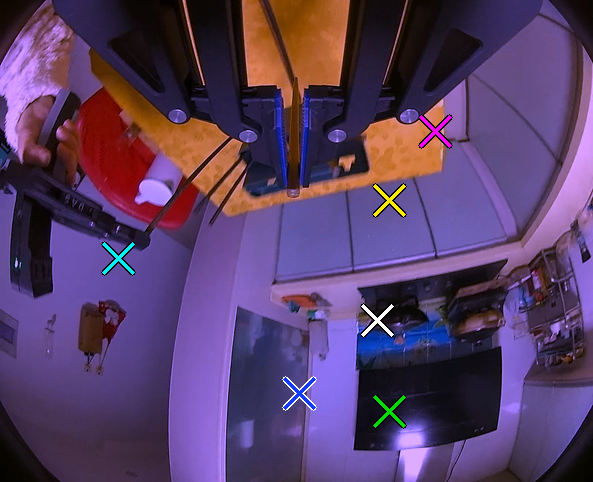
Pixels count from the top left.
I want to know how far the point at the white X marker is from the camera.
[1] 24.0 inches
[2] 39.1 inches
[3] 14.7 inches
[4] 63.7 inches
2
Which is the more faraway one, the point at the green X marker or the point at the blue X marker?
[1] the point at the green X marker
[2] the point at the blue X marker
2
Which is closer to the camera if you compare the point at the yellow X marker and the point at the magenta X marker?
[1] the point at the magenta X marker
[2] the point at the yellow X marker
1
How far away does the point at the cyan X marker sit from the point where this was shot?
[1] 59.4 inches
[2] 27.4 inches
1
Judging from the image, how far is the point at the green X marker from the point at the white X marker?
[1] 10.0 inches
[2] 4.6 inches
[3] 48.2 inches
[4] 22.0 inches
4
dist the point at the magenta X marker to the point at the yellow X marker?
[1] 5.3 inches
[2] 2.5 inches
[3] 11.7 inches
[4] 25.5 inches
4
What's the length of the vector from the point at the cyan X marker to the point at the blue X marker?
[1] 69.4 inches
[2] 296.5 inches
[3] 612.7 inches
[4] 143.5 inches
1
